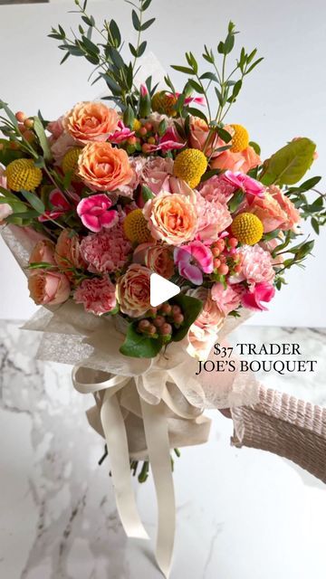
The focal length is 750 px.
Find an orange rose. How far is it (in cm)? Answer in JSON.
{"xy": [104, 166], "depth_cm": 70.1}
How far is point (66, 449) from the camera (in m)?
1.08
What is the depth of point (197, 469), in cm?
106.1
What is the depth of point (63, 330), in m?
0.82
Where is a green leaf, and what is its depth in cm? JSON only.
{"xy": [289, 163], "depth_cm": 76.2}
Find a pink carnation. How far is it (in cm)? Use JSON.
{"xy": [106, 250], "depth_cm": 73.4}
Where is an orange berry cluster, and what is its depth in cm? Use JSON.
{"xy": [161, 321], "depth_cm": 75.3}
